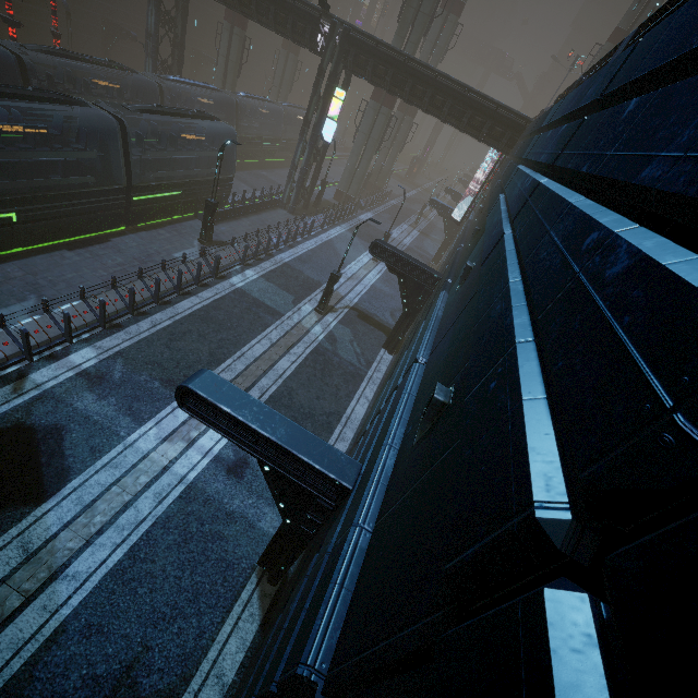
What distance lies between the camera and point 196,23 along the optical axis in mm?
41844

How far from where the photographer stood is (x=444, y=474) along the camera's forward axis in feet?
10.3

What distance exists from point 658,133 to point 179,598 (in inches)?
422

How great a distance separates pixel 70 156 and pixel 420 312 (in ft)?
51.7

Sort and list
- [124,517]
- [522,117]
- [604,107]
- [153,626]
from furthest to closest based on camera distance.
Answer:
[522,117]
[124,517]
[153,626]
[604,107]

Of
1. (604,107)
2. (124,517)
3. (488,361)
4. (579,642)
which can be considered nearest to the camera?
(579,642)

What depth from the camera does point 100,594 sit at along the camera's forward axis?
7.39 m

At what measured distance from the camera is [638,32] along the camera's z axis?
775cm

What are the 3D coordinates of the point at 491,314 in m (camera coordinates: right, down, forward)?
(1.57, -0.38, 3.84)

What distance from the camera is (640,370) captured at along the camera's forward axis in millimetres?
1306

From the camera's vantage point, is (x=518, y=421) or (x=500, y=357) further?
(x=500, y=357)

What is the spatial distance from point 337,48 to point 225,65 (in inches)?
715

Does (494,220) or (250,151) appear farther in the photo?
(250,151)

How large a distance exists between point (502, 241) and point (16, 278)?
16.1m

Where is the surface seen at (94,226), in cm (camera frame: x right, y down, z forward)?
(-1172, -565, 1606)

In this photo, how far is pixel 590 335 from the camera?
1.76 meters

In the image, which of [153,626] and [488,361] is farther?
[153,626]

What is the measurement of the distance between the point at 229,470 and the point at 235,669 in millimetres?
4555

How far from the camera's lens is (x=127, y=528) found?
8.43 metres

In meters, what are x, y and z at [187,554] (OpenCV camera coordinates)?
(-3.95, 5.02, 8.52)

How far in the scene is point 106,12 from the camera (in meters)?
33.1

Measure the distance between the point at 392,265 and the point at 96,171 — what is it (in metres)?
14.6

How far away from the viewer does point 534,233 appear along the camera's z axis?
403cm
